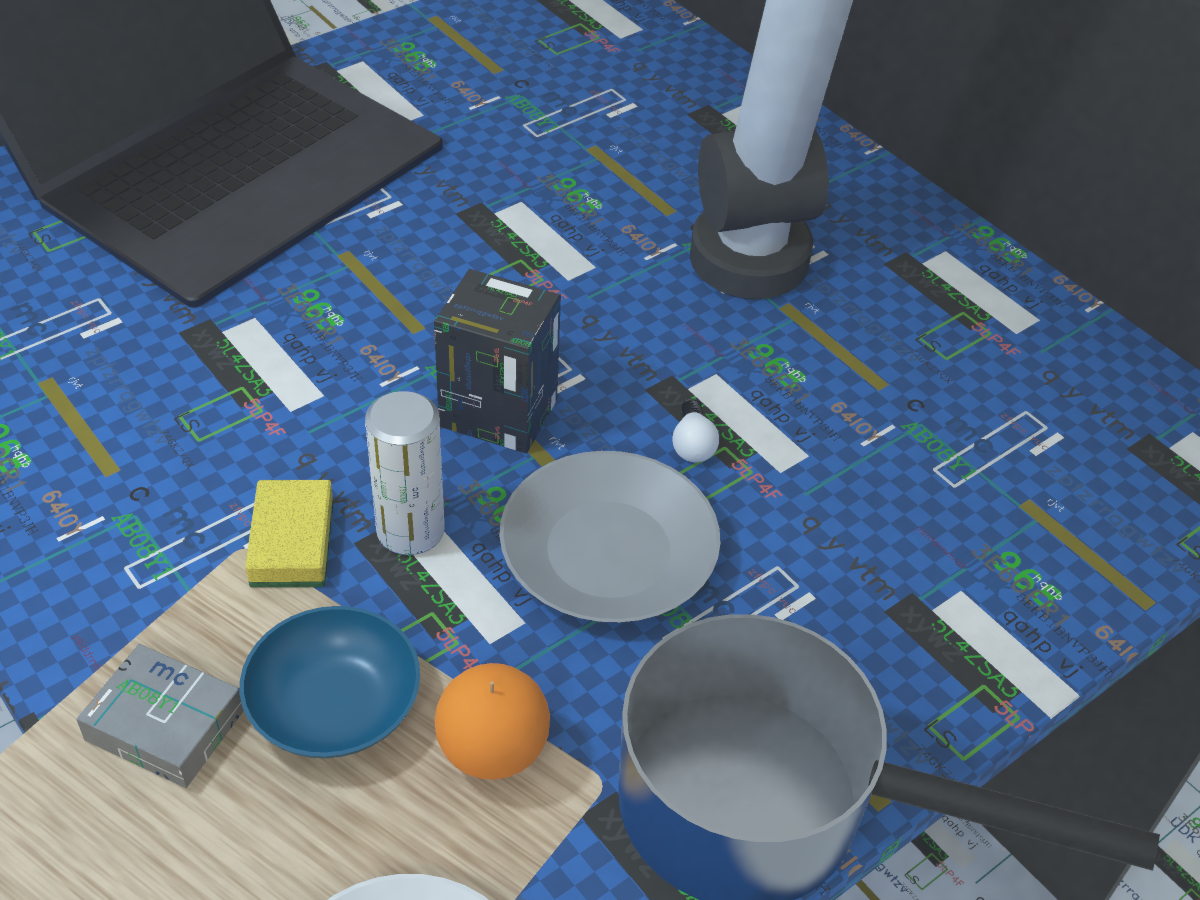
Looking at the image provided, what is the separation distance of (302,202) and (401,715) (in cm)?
59.7

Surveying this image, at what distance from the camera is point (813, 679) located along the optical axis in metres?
1.039

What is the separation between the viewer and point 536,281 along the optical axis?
1.384m

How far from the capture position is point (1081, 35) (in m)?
1.289

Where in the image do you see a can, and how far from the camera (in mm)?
(406, 471), 1086 mm

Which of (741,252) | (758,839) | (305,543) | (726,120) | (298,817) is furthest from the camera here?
(726,120)

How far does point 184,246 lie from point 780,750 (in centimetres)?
72.1

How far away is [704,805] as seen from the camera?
3.356 ft

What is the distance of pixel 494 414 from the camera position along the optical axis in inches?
47.95

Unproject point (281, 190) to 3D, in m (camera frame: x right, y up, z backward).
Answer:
(-0.305, 0.249, -1.438)

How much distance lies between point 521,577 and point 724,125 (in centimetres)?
64.6

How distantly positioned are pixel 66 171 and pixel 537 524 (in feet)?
2.025

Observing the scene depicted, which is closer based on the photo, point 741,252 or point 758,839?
point 758,839

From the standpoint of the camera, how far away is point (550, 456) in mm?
1238

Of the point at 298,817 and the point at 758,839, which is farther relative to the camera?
the point at 298,817

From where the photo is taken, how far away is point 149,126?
148.5 centimetres

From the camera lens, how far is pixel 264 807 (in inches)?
39.80

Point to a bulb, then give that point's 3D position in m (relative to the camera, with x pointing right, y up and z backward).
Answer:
(695,434), at (0.077, 0.013, -1.214)

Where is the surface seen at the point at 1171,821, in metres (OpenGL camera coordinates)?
(0.752, -0.489, -1.975)
